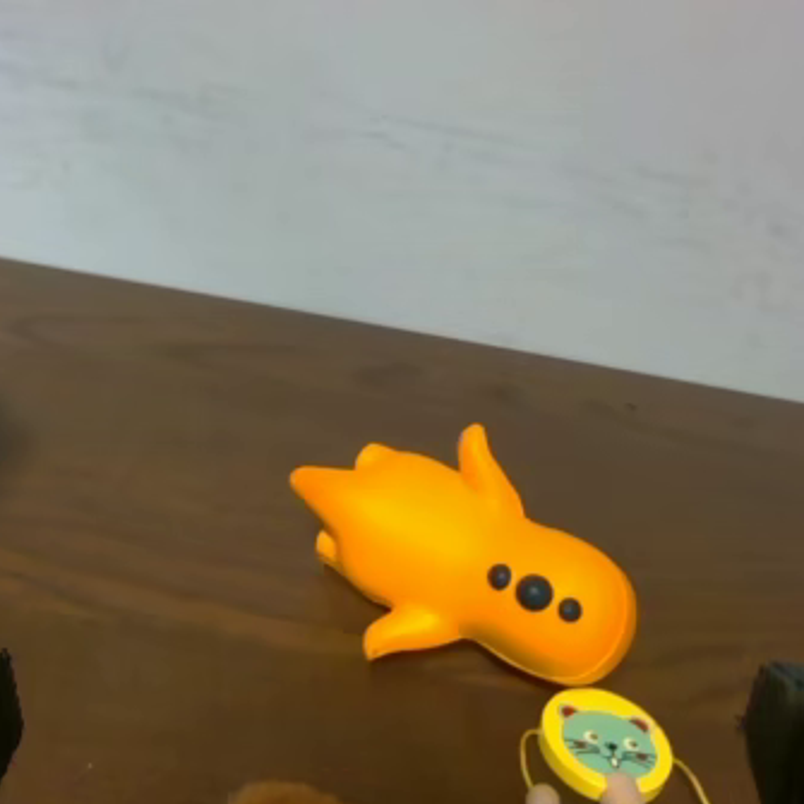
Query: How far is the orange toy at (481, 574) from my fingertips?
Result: Distance is 21.4 centimetres.
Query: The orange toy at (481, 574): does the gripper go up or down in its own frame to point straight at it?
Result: Shift down.
